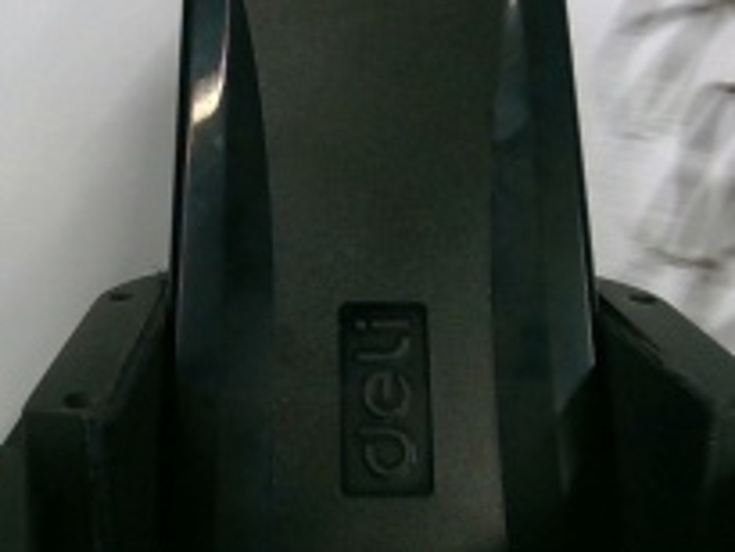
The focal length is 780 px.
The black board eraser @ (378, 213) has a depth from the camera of 0.082 meters.
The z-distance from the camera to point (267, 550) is 0.072 meters.
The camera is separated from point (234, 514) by 0.073 meters.
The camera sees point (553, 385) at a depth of 0.078 meters.
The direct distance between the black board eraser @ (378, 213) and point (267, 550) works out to 0.035 meters.
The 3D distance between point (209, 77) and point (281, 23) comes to 0.010 meters.
